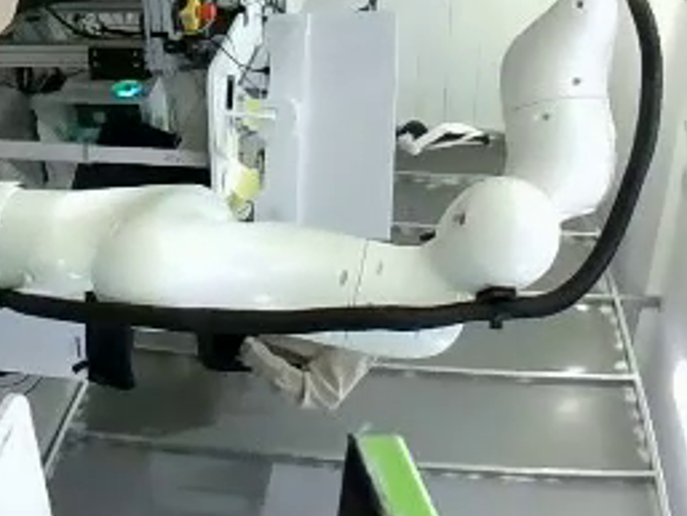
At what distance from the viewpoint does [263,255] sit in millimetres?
922

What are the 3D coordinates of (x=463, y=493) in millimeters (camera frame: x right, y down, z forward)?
(494, 929, 3782)

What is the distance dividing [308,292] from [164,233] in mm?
149

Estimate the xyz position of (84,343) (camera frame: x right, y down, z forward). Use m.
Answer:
(-0.696, 0.238, 2.564)

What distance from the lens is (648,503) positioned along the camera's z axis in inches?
145.69

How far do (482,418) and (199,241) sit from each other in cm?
338.8

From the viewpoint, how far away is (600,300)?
483.2 centimetres

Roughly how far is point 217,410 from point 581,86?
11.013 feet

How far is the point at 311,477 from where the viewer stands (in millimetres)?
3849

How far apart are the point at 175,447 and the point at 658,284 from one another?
2.328 metres

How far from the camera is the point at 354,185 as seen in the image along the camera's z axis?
260.2 centimetres

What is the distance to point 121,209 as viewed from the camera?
3.093 feet

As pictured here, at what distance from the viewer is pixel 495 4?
15.147 feet

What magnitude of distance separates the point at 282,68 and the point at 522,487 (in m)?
2.079

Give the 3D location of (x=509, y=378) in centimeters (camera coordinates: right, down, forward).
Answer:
(75.9, 54.6, 436.2)

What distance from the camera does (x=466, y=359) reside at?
4.469 meters

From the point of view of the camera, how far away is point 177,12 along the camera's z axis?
2.306m
